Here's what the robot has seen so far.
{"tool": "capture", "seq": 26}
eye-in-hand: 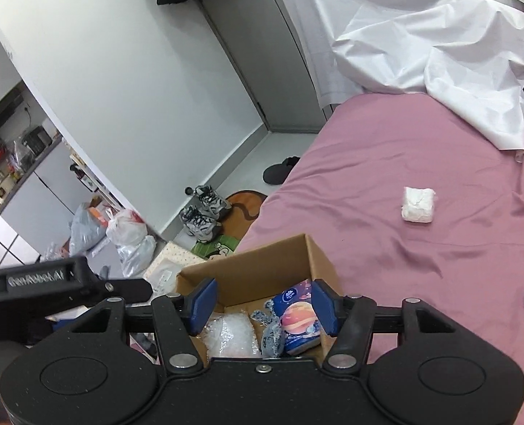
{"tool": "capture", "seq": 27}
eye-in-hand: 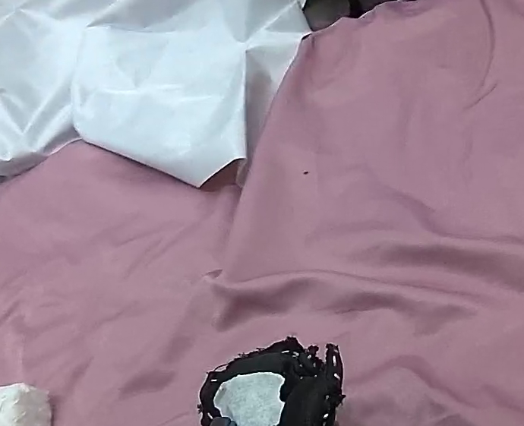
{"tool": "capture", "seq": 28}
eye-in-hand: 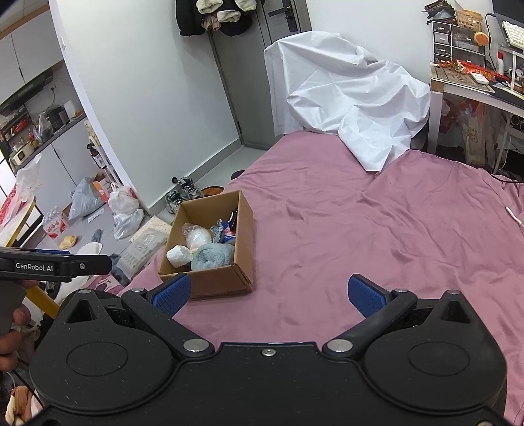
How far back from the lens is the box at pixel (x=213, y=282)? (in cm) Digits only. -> 40.6
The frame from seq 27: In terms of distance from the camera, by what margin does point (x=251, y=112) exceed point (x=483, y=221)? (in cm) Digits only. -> 13.8
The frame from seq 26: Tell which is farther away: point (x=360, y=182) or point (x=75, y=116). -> point (x=75, y=116)
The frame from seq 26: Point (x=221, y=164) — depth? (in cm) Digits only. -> 144.9
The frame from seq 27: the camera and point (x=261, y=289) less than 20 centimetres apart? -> No
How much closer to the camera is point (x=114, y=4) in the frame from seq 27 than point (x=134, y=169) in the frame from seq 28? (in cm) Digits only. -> 71.4
